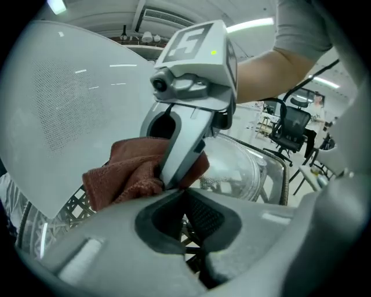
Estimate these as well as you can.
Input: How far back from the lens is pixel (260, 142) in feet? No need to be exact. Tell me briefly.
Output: Pixel (260, 142) appears at a camera distance of 6 feet.
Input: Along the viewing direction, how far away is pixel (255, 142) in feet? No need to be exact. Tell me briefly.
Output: In this image, the depth of pixel (255, 142) is roughly 6 feet.
